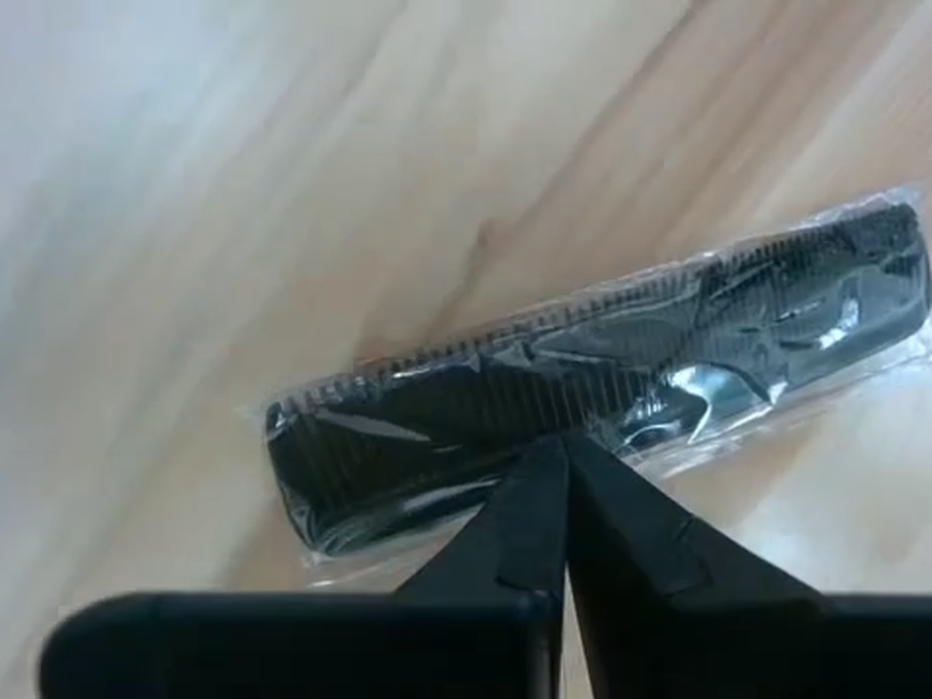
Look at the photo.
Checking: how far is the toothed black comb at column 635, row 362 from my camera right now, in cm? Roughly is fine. 10 cm
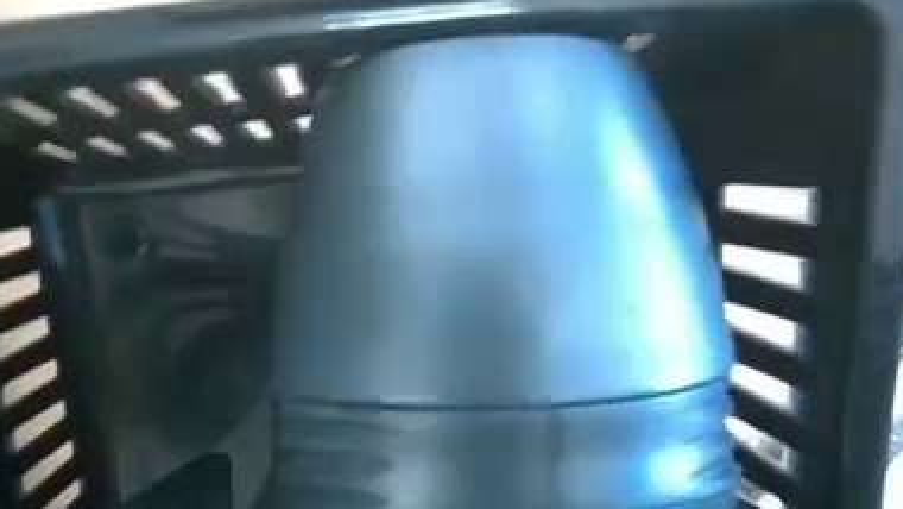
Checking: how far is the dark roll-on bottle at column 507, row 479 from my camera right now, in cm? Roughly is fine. 7 cm
